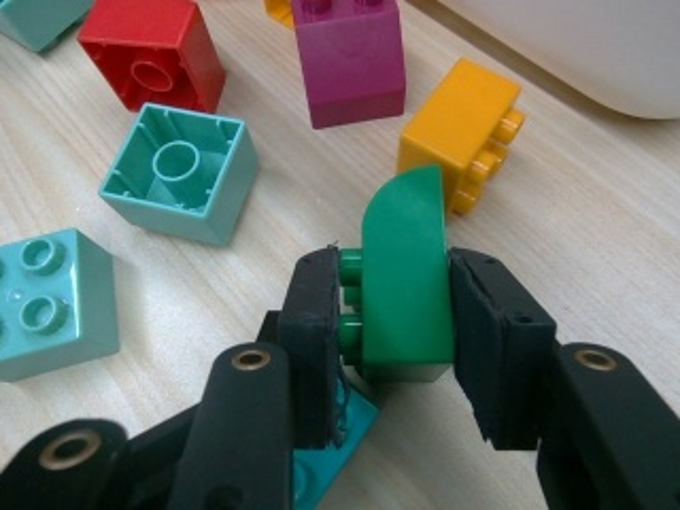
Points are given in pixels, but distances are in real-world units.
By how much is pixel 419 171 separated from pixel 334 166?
0.055m

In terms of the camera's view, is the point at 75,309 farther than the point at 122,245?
No

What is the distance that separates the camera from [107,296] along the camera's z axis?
13.2cm

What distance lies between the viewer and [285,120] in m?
0.158

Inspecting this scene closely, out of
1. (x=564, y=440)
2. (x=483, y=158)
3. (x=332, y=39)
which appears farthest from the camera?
(x=332, y=39)

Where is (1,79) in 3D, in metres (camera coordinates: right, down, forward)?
(-0.124, -0.064, 0.172)

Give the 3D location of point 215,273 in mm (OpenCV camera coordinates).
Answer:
(-37, 5, 138)

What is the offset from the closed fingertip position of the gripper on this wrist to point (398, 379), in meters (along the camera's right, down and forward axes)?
(0.002, 0.024, 0.002)

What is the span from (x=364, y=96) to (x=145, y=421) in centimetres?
11.3

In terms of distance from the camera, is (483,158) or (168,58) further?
(168,58)

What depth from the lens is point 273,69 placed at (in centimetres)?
16.7

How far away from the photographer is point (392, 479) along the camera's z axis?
11.4cm

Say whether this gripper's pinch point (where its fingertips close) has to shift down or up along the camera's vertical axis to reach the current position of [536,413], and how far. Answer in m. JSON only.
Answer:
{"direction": "down", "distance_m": 0.019}

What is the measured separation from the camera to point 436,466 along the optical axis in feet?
0.377

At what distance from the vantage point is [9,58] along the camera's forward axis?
0.576 feet

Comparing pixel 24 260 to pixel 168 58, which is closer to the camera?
pixel 24 260

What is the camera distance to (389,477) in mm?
115

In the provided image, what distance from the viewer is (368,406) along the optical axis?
112 mm

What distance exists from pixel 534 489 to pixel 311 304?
0.081 metres

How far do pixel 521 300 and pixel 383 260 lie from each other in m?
0.026

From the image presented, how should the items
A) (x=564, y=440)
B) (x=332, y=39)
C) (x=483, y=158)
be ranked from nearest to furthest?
(x=564, y=440) → (x=483, y=158) → (x=332, y=39)

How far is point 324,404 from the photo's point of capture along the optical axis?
75 millimetres

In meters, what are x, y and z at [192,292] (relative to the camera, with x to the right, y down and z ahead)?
(-0.043, 0.011, 0.136)

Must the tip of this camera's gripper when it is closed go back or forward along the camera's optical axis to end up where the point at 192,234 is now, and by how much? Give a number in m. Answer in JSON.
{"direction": "forward", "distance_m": 0.021}

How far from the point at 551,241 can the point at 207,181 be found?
0.103 meters

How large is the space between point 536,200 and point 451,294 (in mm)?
71

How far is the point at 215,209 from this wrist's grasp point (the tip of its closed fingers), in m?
0.050
